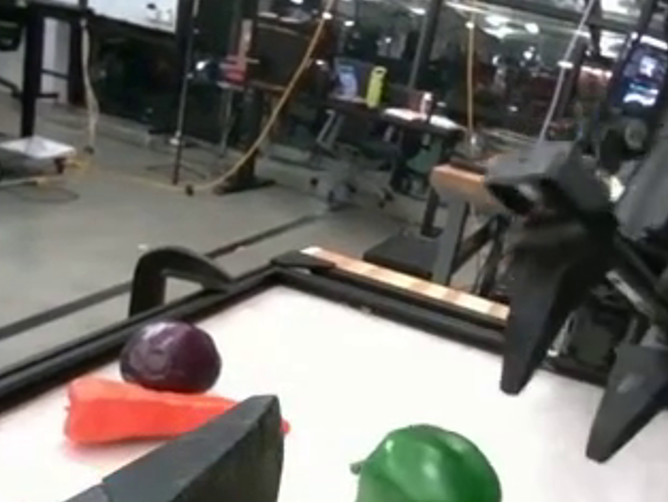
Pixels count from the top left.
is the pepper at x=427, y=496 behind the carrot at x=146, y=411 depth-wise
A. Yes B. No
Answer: B
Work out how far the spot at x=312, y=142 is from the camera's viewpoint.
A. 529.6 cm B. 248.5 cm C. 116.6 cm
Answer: A
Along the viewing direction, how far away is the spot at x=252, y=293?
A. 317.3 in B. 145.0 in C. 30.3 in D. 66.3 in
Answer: C
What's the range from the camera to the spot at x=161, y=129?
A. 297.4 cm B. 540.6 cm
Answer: B
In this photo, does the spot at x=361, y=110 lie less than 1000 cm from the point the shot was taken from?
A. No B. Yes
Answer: B
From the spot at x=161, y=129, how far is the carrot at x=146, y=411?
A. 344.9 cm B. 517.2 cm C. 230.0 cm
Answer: B
